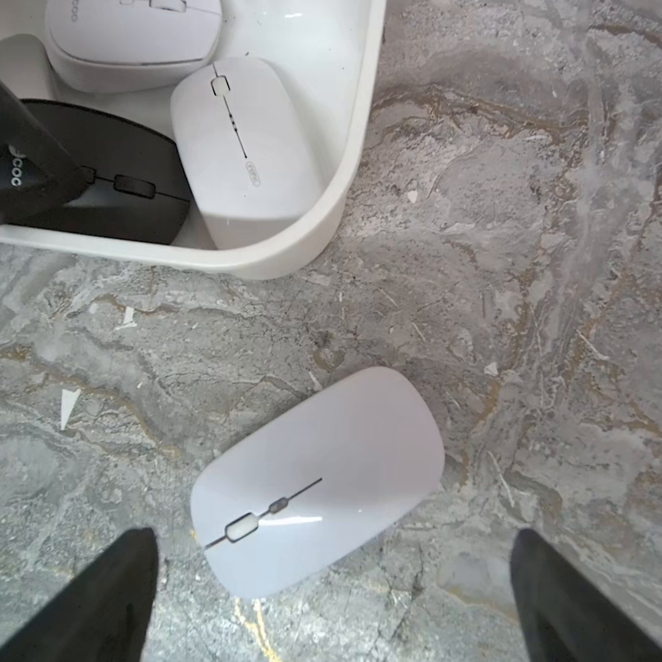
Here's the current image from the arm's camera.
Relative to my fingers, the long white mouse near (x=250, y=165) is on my left.
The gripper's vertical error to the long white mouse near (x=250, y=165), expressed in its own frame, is 2.3 in up.
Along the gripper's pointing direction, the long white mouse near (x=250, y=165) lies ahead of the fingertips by 5.2 in.
